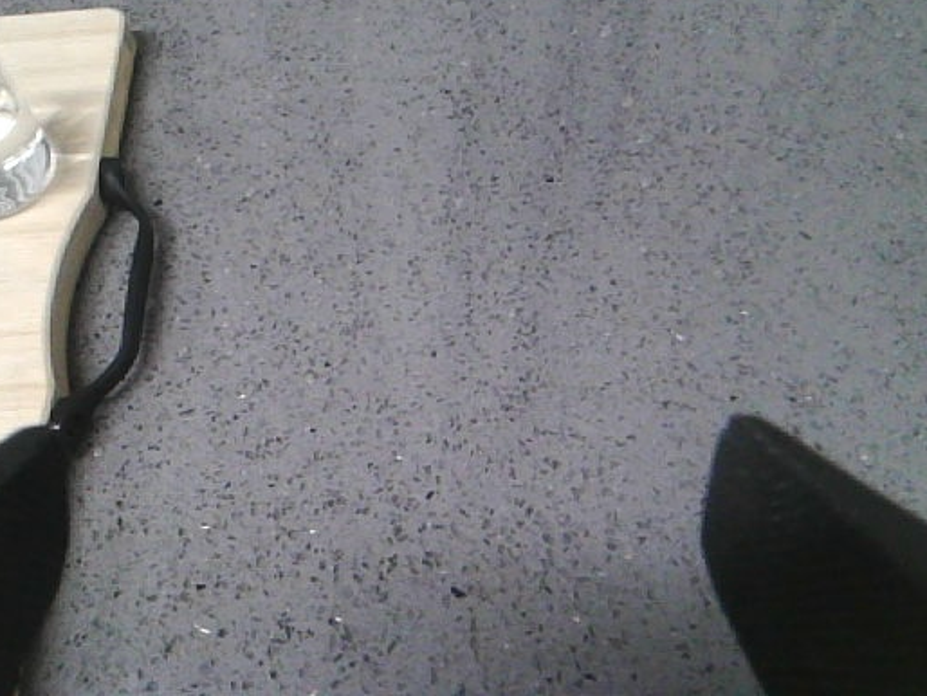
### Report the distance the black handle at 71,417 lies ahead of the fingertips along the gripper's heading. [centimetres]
approx. 13.8cm

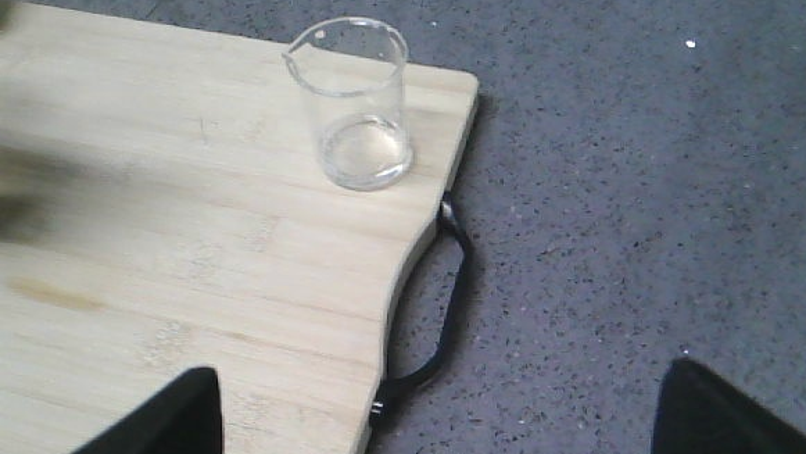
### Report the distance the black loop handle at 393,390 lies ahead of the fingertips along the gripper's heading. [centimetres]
approx. 11.7cm

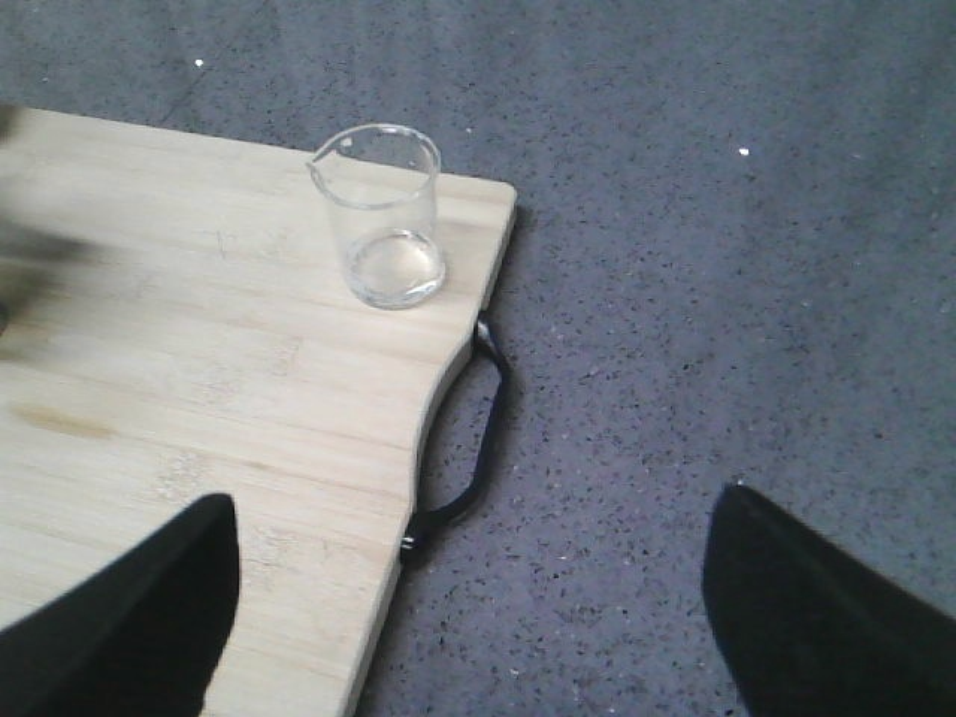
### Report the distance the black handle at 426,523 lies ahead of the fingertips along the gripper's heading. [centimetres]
approx. 11.7cm

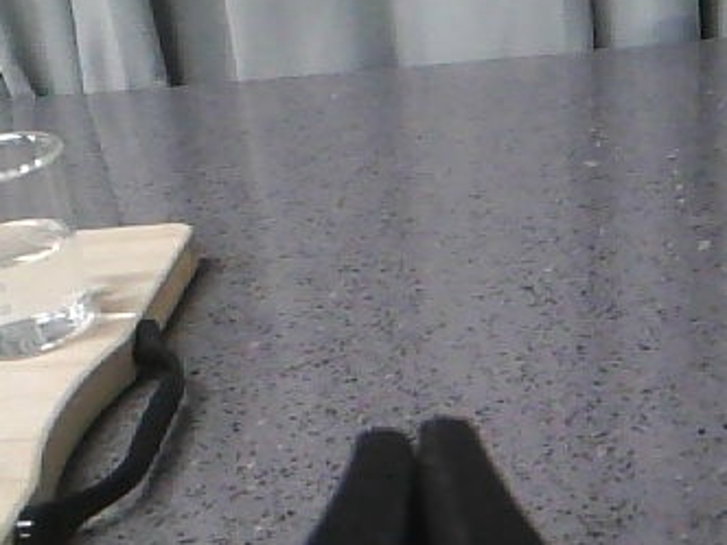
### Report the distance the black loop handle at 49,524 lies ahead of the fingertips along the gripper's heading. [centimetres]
approx. 12.4cm

